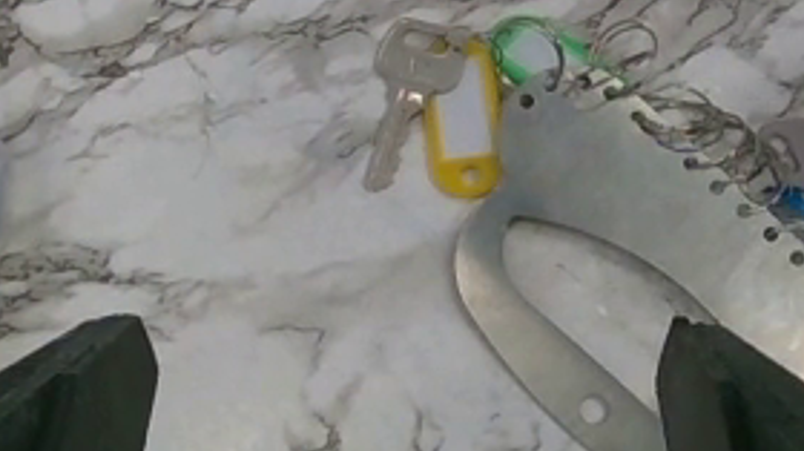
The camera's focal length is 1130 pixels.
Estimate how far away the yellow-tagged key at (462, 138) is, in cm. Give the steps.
True size ~ 3.7 cm
Edges: (462, 73), (462, 196)
Size in pixels = 196 - 73 = 123 px
Depth = focal length * true size / size in pixels = 1130 * 3.7 / 123 = 34.0 cm
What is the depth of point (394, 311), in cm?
31.5
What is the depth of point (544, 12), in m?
0.34
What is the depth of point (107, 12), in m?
0.33
